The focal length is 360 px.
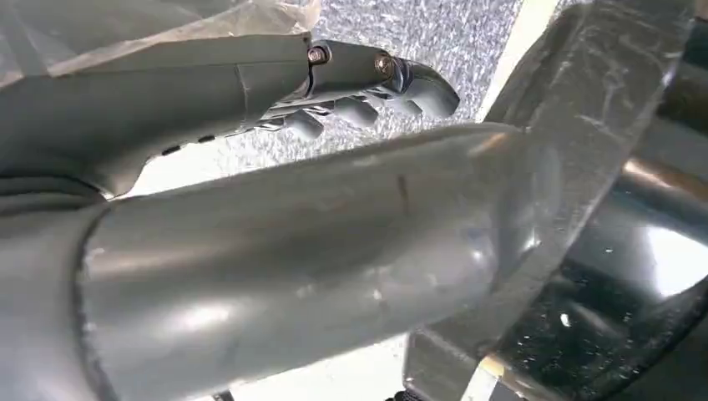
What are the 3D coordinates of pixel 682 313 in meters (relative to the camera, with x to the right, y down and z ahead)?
(0.065, 0.022, 0.071)

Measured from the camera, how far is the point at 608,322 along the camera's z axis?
3.07 inches

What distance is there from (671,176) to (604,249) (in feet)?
0.060

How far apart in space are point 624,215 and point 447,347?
0.055 meters

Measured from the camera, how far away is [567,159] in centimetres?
7.2

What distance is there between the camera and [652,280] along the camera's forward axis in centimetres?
7.3

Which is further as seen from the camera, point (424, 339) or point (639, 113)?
point (424, 339)

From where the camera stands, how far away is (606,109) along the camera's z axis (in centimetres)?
7.0

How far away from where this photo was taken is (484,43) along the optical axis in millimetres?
876

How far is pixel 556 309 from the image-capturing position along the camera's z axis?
8.2cm

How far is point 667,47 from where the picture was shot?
7.2cm

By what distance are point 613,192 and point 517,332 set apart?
4.1cm

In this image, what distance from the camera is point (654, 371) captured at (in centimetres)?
7.3

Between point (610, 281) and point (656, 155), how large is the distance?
0.027 meters

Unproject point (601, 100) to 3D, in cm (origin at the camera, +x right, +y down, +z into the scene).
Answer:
(4.8, -2.0, 7.0)

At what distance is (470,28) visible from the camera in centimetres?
86.7

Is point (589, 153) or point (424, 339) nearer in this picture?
point (589, 153)

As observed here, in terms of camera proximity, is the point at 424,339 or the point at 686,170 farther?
the point at 424,339

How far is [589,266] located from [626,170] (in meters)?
0.021

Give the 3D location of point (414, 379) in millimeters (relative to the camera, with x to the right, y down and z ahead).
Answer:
(15, 50, 100)

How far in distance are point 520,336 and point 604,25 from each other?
74 mm
